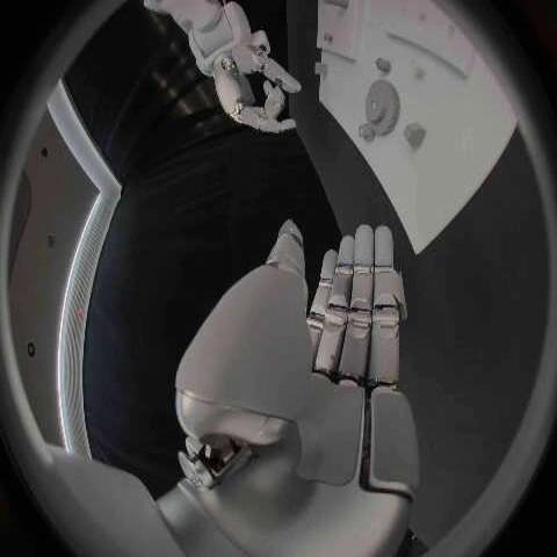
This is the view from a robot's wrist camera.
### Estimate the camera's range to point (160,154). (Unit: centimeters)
137 cm

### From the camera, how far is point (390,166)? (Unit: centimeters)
16 cm

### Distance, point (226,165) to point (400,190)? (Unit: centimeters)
126 cm

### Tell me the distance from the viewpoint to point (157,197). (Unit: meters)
1.07 m

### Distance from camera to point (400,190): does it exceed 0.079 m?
yep

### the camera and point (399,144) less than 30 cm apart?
yep

